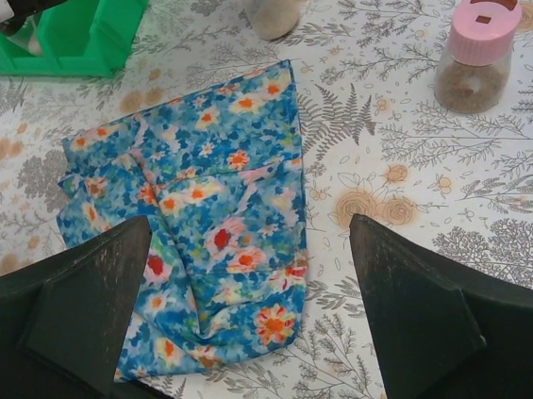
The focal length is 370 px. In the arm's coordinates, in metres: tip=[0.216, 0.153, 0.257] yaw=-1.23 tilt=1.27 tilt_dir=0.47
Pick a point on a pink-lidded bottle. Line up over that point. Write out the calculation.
Pink-lidded bottle: at (473, 73)
Where the gripper would land: (347, 281)
Offset right in the image ≈ 0.131 m
Offset up in the image ≈ 0.162 m
Image right, in the arm's axes = (cos(yaw), sin(yaw)) = (cos(-1.23), sin(-1.23)) = (0.334, -0.942)
Image up, in the arm's axes = (-sin(yaw), cos(yaw)) = (0.942, 0.334)
Move = offset right × image right + offset up × image up = 0.131 × (0.334, -0.942) + 0.162 × (0.942, 0.334) = (0.196, -0.069) m
New position = tip + move = (0.216, 0.153) + (0.196, -0.069) = (0.412, 0.084) m
Length of the move = √(0.196² + (-0.069)²) = 0.208 m
Lined up to begin with (within 0.02 m)? 0.208 ≥ 0.02, so no
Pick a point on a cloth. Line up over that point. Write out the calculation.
Cloth: at (207, 162)
Where the gripper would land: (347, 281)
Offset right in the image ≈ -0.154 m
Offset up in the image ≈ 0.143 m
Image right, in the arm's axes = (cos(yaw), sin(yaw)) = (cos(-1.23), sin(-1.23)) = (0.334, -0.942)
Image up, in the arm's axes = (-sin(yaw), cos(yaw)) = (0.942, 0.334)
Move = offset right × image right + offset up × image up = -0.154 × (0.334, -0.942) + 0.143 × (0.942, 0.334) = (0.083, 0.193) m
New position = tip + move = (0.216, 0.153) + (0.083, 0.193) = (0.299, 0.346) m
Length of the move = √(0.083² + 0.193²) = 0.210 m
Lined up to begin with (within 0.02 m)? 0.210 ≥ 0.02, so no
